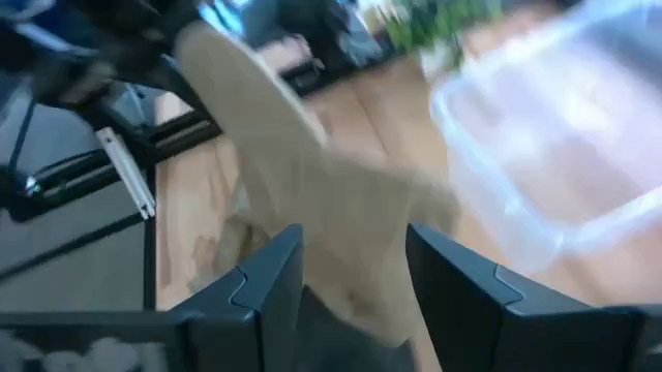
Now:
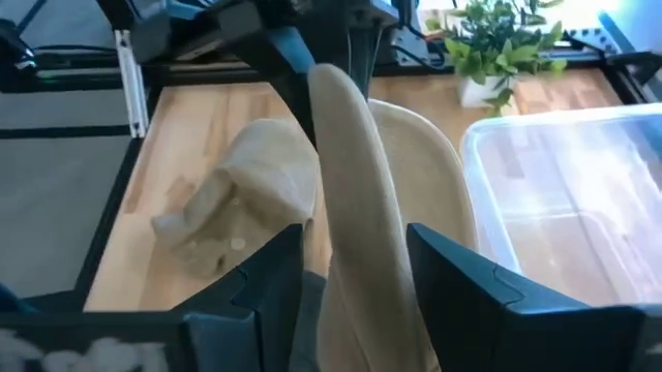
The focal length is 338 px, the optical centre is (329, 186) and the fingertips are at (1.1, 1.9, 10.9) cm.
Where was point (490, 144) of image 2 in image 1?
[461, 97]
